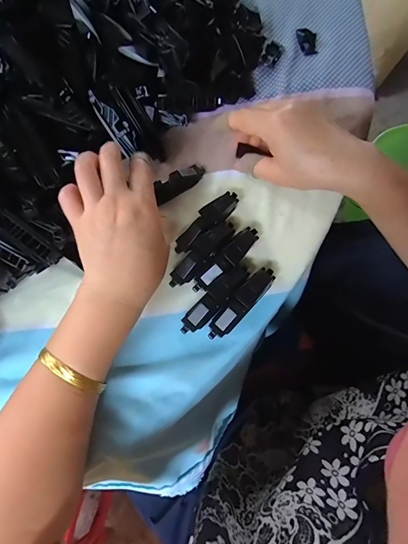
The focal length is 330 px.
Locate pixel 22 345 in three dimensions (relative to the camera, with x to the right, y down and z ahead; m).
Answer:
(-0.159, 0.064, 0.292)

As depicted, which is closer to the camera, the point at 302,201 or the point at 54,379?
the point at 54,379

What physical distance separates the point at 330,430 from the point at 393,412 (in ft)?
0.276

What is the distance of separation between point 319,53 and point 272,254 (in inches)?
10.77

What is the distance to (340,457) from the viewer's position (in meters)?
0.279

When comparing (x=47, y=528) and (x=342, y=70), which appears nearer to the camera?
(x=47, y=528)

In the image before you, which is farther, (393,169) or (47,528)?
(393,169)

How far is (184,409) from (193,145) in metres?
0.269

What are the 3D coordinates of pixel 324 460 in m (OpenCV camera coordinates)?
(0.100, 0.157, 0.278)

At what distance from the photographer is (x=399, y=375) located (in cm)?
34.9

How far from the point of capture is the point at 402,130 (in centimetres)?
99.6

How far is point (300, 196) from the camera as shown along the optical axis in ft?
1.121

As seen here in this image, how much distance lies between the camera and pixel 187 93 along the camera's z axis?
346mm

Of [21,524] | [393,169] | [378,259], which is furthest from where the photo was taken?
[378,259]

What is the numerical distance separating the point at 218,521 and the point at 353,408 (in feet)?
0.668

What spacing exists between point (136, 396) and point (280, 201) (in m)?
0.232

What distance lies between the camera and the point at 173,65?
1.089 ft

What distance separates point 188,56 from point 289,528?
1.367 ft

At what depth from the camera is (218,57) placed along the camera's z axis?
36.3cm

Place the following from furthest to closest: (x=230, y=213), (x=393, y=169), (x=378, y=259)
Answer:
1. (x=378, y=259)
2. (x=230, y=213)
3. (x=393, y=169)

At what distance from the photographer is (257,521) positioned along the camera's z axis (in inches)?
10.27

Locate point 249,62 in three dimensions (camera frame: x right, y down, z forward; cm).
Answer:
(5.3, -24.4, 38.9)

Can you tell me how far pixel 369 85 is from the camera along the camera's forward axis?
0.391 metres
